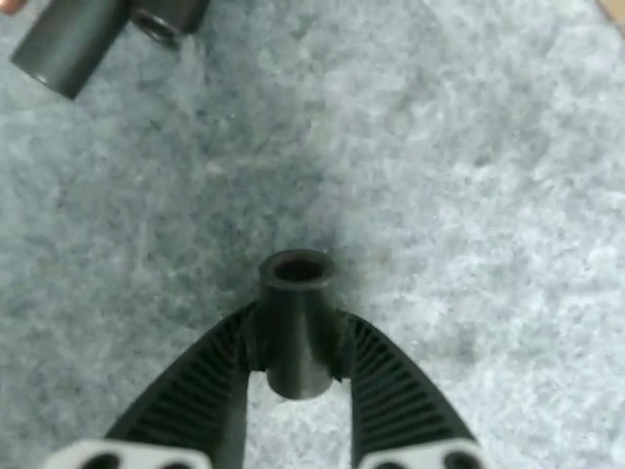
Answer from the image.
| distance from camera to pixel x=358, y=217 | 13.7 centimetres |
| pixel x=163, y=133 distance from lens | 13.3 centimetres |
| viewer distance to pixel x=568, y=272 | 14.5 centimetres |
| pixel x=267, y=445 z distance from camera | 13.3 centimetres |
